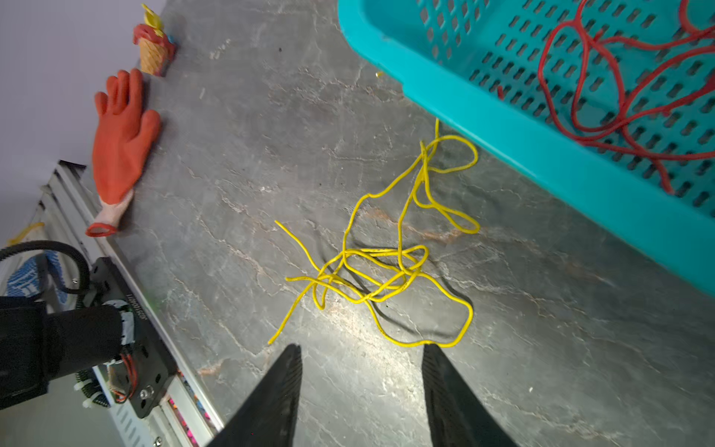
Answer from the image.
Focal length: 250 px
- Rotate the picture 90 degrees anticlockwise: which edge, top or bottom, is the orange glove now closer to?
- bottom
- In photo terms, if a rope tied to the orange glove is pulled rightwards, does the orange glove move away from the centre or toward the centre?
- toward the centre
